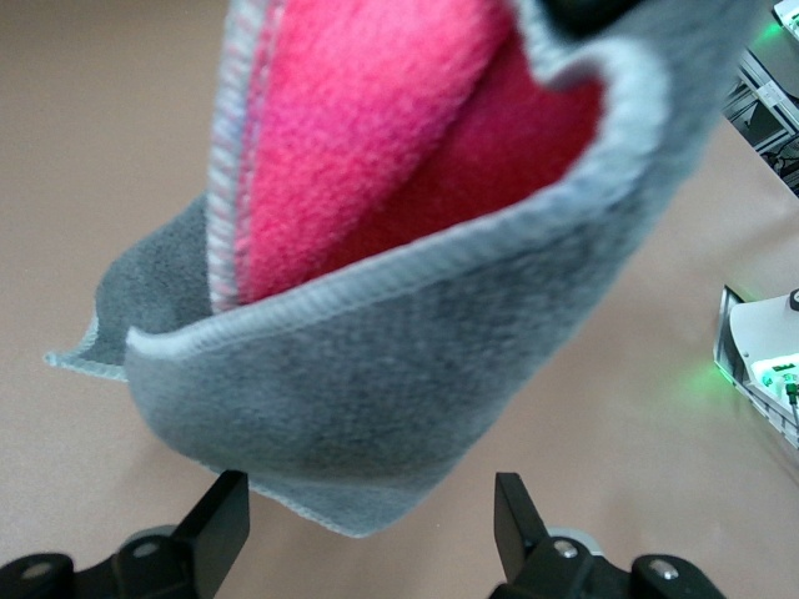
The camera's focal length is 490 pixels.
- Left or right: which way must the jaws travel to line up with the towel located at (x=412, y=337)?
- Right.
